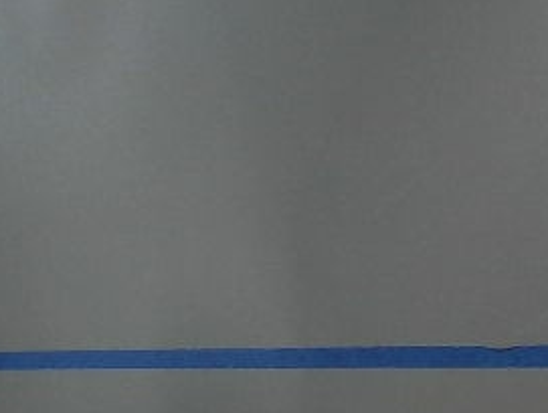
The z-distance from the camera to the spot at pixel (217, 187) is 48.5 centimetres.
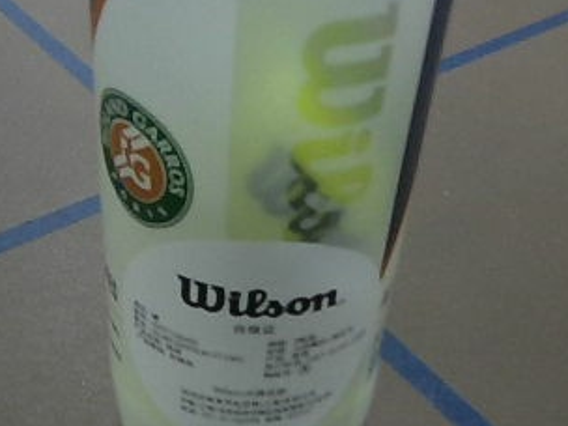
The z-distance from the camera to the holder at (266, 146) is 16.7 centimetres.
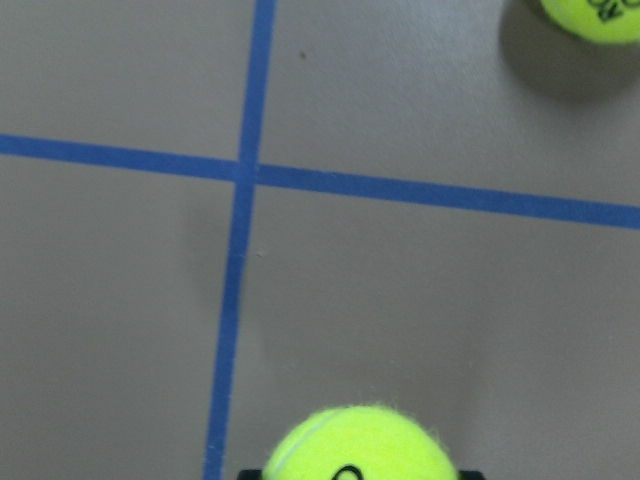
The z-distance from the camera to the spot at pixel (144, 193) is 22.8 centimetres.
